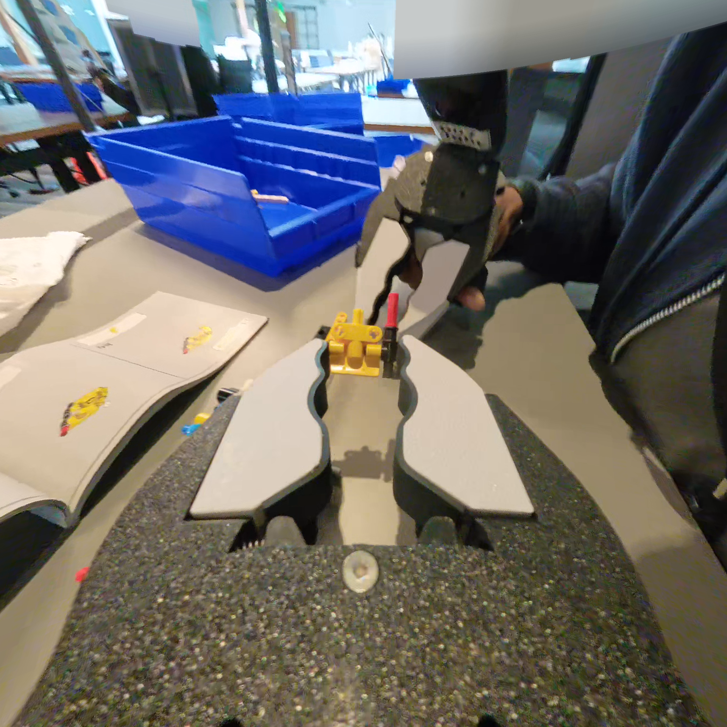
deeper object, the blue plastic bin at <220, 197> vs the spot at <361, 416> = the blue plastic bin at <220, 197>
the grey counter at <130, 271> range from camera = 13.5in
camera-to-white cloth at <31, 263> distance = 12.1in
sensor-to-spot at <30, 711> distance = 1.6in
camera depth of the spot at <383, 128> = 58.7in
